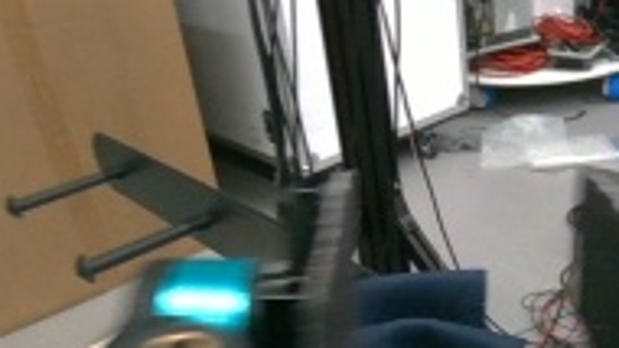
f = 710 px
The distance from the camera to the surface at (17, 297) is 182 cm.
Measured from the camera, the surface at (500, 1) sits behind the surface at (451, 213) by 93 cm.
The distance from the camera to the surface at (584, 134) is 234 cm.
As far as I can tell, the surface at (571, 21) is 268 cm from the camera.
The surface at (503, 1) has a depth from the camera of 294 cm.
Seen from the camera, the surface at (565, 154) lies at a depth of 222 cm.
